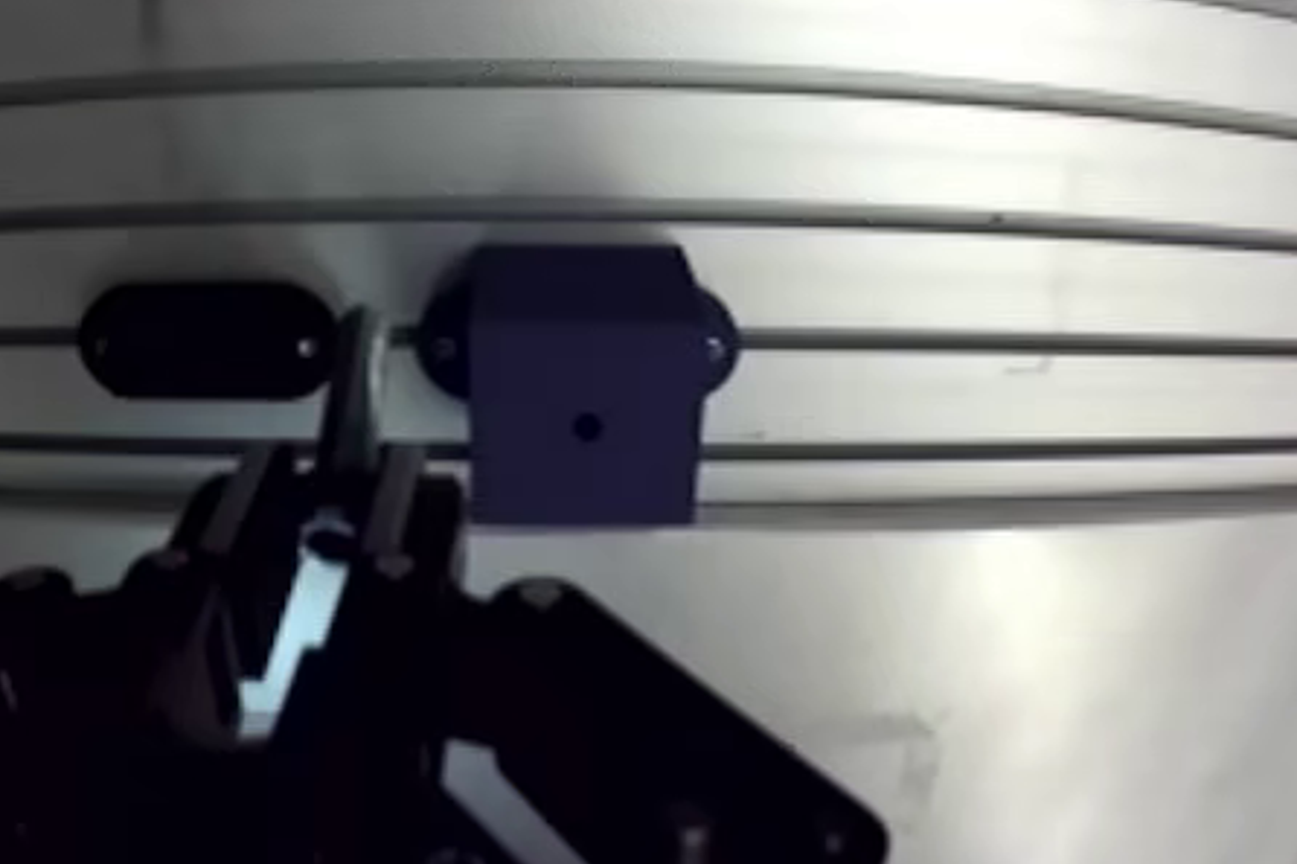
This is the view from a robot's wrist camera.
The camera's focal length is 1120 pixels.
In reality, the block is 0.074 m wide.
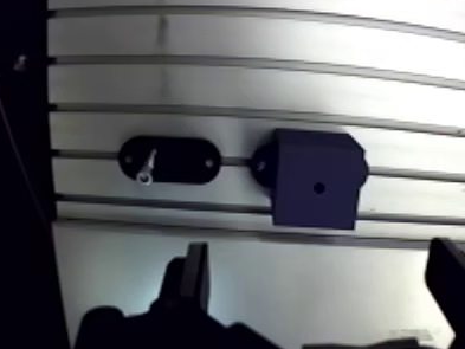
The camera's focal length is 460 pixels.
In reality, the black oval holder is 0.046 m wide.
